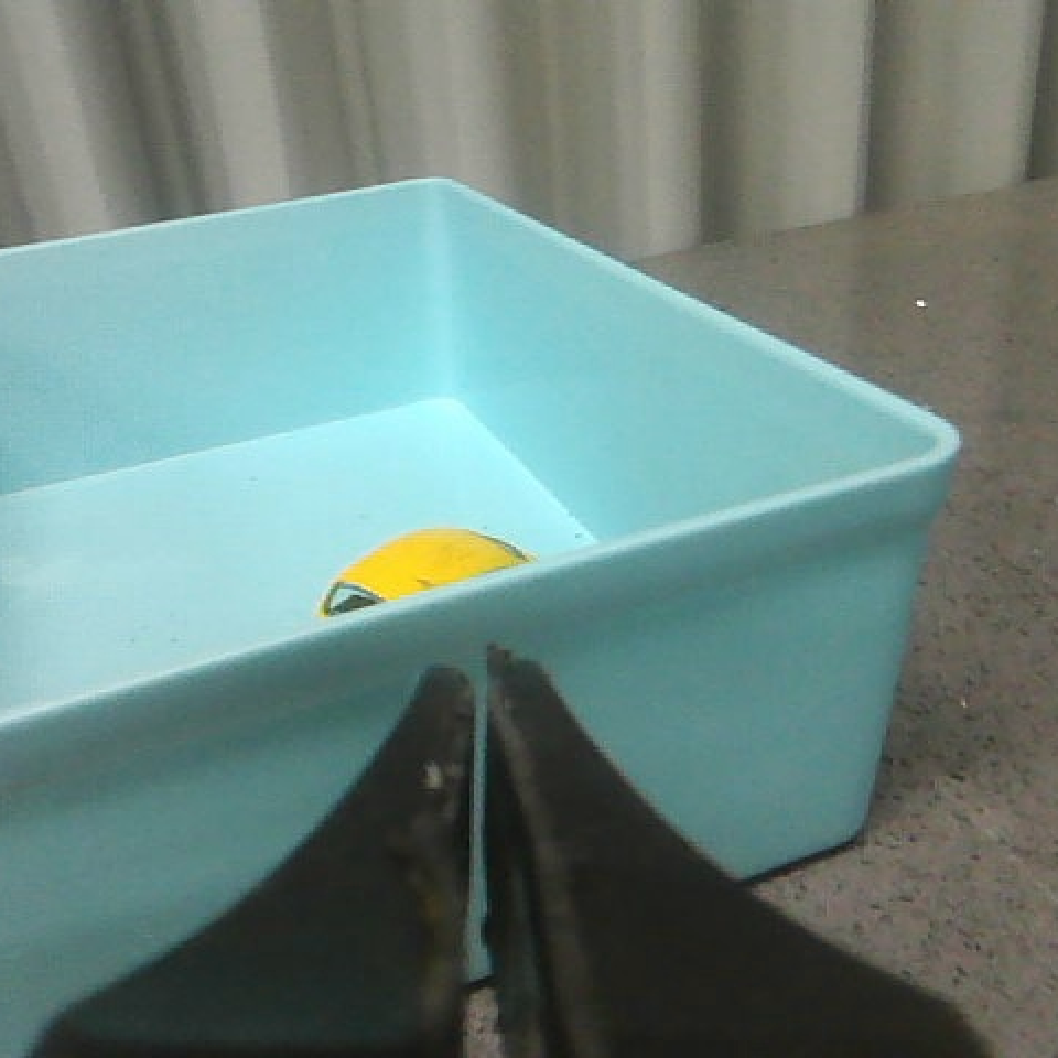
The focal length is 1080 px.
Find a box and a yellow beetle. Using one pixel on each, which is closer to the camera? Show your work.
Box: pixel (76, 474), depth ≈ 45.1 cm
Yellow beetle: pixel (422, 560), depth ≈ 29.4 cm
Depths: 29.4 < 45.1
Answer: yellow beetle
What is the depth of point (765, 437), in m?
0.268
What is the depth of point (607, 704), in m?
0.202
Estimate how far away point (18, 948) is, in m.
0.178
